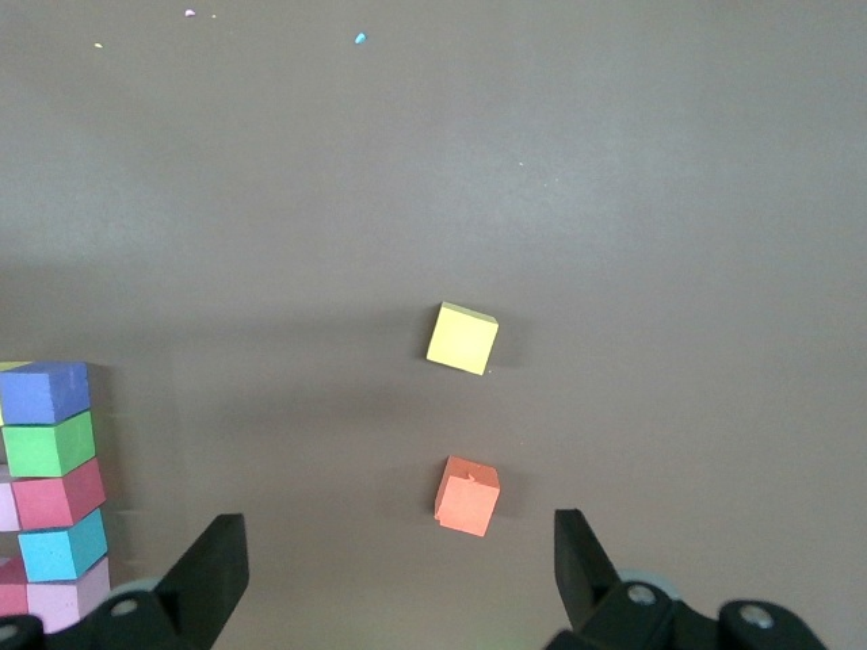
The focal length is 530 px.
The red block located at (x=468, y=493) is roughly 65 millimetres across.
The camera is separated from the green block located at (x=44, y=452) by 579 millimetres.
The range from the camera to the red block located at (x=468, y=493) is 584 millimetres.
